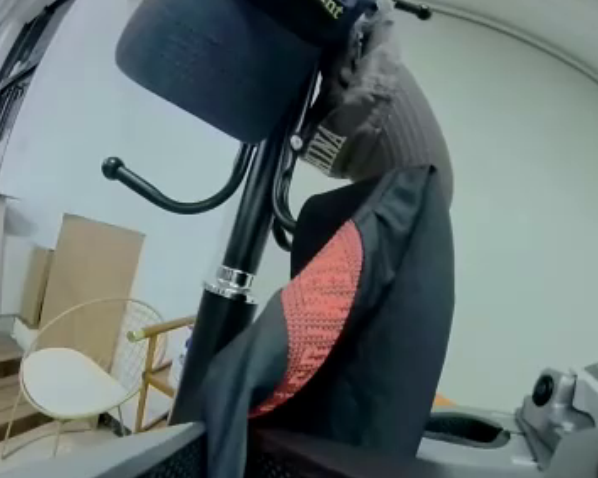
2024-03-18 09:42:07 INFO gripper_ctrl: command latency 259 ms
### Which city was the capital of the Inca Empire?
Cusco was the capital of the Inca Empire.

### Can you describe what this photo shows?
A black stand with curved hooks holds caps and a dark garment with a reddish patterned panel. Behind it are pale walls, a wire-backed chair with a light seat, and some brown boards. Grey equipment is partly visible along the bottom edge.

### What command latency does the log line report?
259 ms

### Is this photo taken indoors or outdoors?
Indoors, in a room

### At what distance from the camera does the spot at pixel (26, 135) appear (meters)? Format: JSON
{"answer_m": 1.270}

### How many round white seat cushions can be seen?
One

### Of the spot at pixel (436, 149) and the spot at pixel (32, 260), which lies nearer to the camera? Format: JSON
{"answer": "spot at pixel (436, 149)"}

### Depth estimate for the fabric at (355, 311), please. Use meters. Format: JSON
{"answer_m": 0.097}

### At what distance from the camera does the white chair at (70, 380) appear (meters)? Format: JSON
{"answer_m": 0.515}

